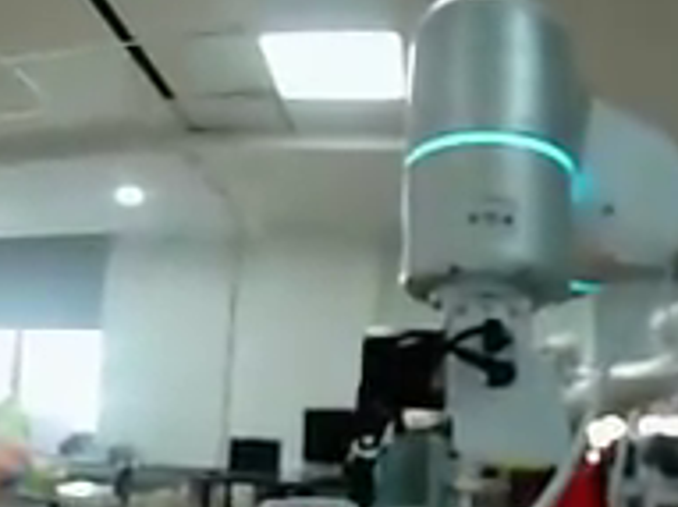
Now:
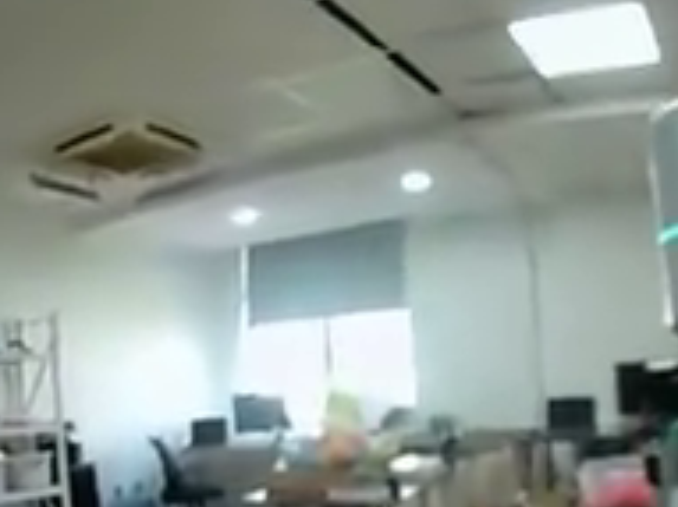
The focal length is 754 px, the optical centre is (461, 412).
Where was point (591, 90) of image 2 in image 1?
[325, 120]
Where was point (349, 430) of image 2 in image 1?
[14, 445]
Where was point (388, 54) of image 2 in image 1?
[130, 47]
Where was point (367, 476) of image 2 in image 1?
[29, 498]
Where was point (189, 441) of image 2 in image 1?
out of view
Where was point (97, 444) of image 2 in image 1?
out of view
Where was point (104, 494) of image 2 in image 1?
out of view
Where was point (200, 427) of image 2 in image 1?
out of view
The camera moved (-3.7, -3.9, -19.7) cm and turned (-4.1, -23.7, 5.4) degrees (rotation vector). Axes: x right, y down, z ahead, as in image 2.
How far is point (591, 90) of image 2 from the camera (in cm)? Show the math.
Match in image 1: (325, 120)
Lens distortion: too large to triangulate
Depth by eye ≈ 376.7 cm
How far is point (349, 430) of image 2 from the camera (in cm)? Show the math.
Match in image 1: (14, 445)
Lens distortion: too large to triangulate
Depth by eye ≈ 247.9 cm
